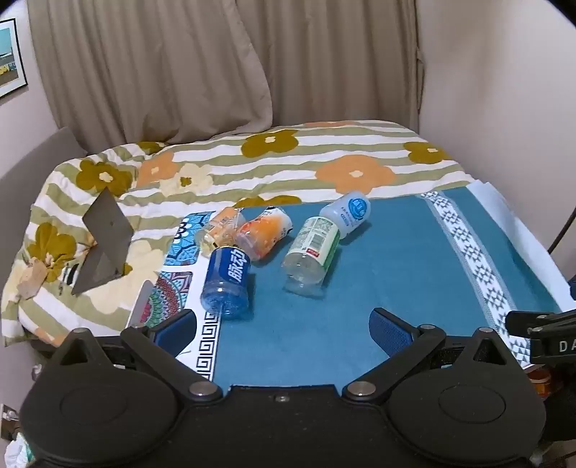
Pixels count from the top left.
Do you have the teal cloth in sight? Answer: Yep.
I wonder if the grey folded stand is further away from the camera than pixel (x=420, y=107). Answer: Nope.
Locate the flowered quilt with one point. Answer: (x=252, y=162)
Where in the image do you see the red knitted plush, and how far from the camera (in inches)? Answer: Not in view.
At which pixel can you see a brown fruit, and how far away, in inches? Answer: Not found.
